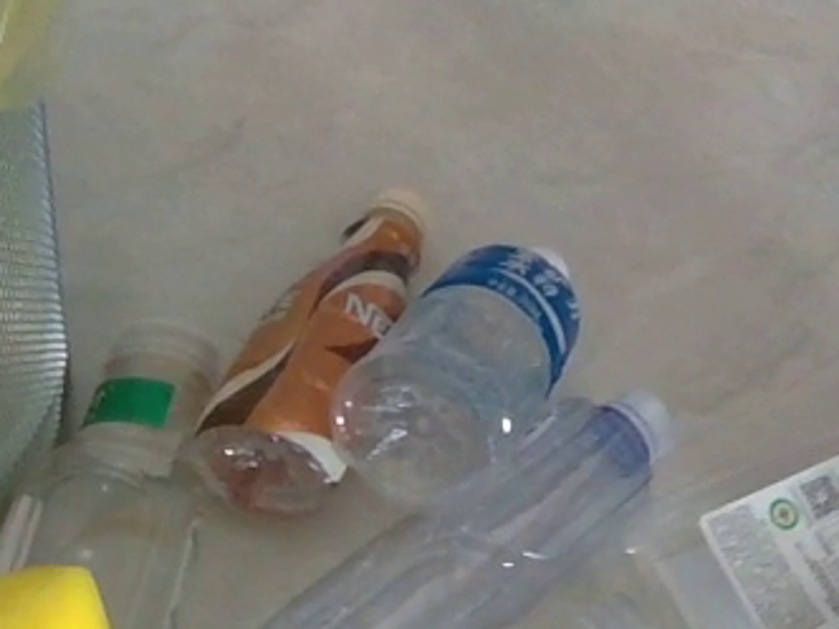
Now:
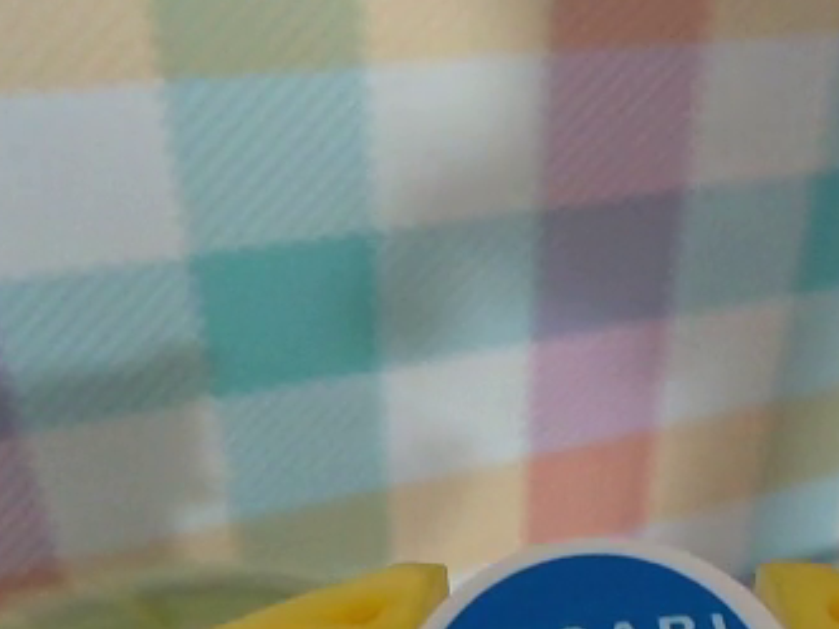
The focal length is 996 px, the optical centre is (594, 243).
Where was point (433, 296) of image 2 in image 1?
out of view
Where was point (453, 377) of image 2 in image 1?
out of view
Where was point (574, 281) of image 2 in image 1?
out of view
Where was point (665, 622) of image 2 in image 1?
moved
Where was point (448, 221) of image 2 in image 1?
out of view
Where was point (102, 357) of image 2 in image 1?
out of view
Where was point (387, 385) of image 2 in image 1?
out of view
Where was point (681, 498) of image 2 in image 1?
out of view
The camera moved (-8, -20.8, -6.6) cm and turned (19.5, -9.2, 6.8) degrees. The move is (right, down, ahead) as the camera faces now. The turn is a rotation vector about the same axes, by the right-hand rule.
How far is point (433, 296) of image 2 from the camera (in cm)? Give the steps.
In image 1: out of view, so can't triangulate
Estimated depth ≈ 53.1 cm
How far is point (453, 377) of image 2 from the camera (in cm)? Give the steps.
In image 1: out of view, so can't triangulate
Estimated depth ≈ 56.4 cm
